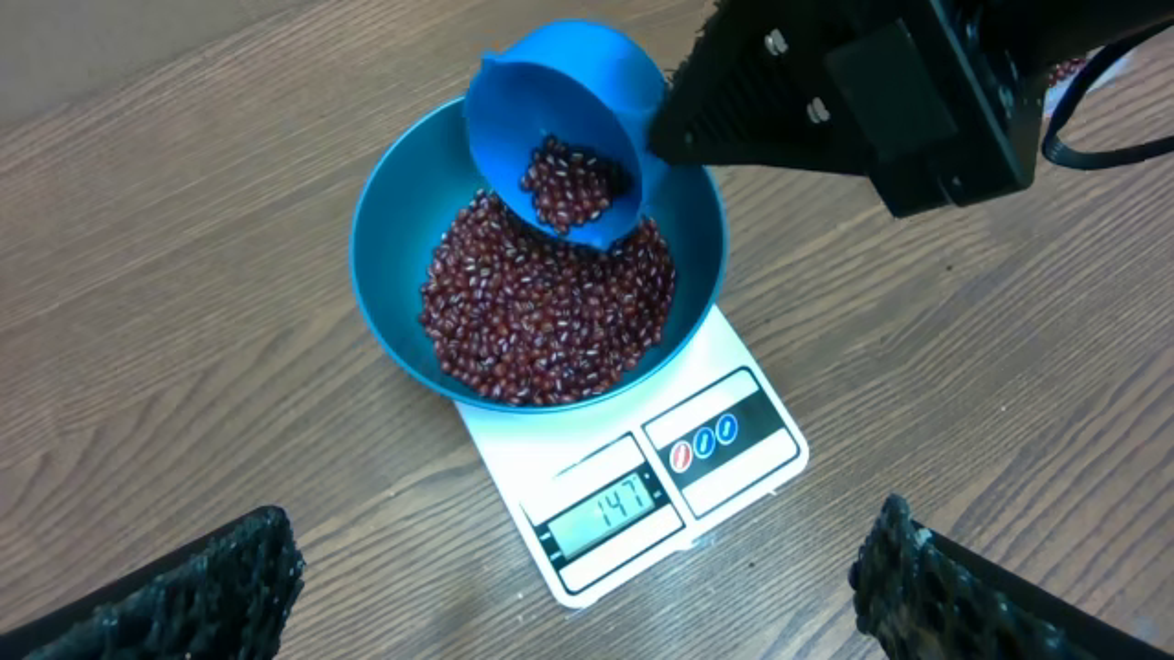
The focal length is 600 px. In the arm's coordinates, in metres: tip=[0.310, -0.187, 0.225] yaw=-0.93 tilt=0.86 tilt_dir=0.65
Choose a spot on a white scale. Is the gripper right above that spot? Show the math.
White scale: pixel (626, 473)
Going straight down, the gripper lands at: (589, 568)
Offset right in the picture ~ 0.019 m
Offset up in the picture ~ 0.046 m
Picture right, in the arm's axes = (cos(yaw), sin(yaw)) = (cos(-0.93), sin(-0.93)) = (0.598, -0.802)
Picture up, in the arm's axes = (-sin(yaw), cos(yaw)) = (0.802, 0.598)
Move = offset right * picture right + offset up * picture up = 0.019 * (0.598, -0.802) + 0.046 * (0.802, 0.598) = (0.048, 0.012) m
Goal = tip + move = (0.310, -0.187) + (0.048, 0.012) = (0.358, -0.175) m
Distance to move = sqrt(0.048**2 + 0.012**2) = 0.049 m
Lined up (within 0.02 m)? 0.049 >= 0.02, so no
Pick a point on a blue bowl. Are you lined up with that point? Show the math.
Blue bowl: pixel (426, 180)
Going straight down, the gripper lands at: (589, 568)
Offset right in the picture ~ -0.084 m
Offset up in the picture ~ 0.183 m
Picture right, in the arm's axes = (cos(yaw), sin(yaw)) = (cos(-0.93), sin(-0.93)) = (0.598, -0.802)
Picture up, in the arm's axes = (-sin(yaw), cos(yaw)) = (0.802, 0.598)
Move = offset right * picture right + offset up * picture up = -0.084 * (0.598, -0.802) + 0.183 * (0.802, 0.598) = (0.097, 0.177) m
Goal = tip + move = (0.310, -0.187) + (0.097, 0.177) = (0.407, -0.010) m
Distance to move = sqrt(0.097**2 + 0.177**2) = 0.202 m
Lined up (within 0.02 m)? 0.202 >= 0.02, so no
